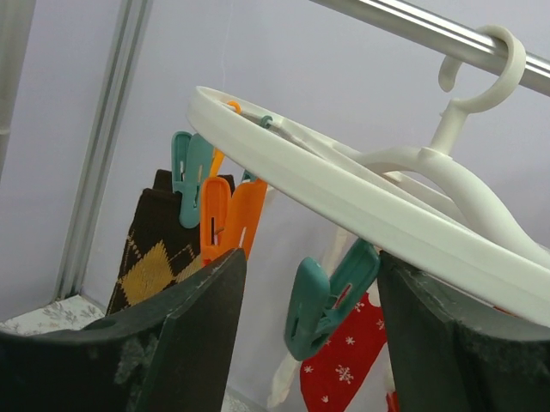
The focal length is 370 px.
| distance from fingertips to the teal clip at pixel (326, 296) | 2 cm |
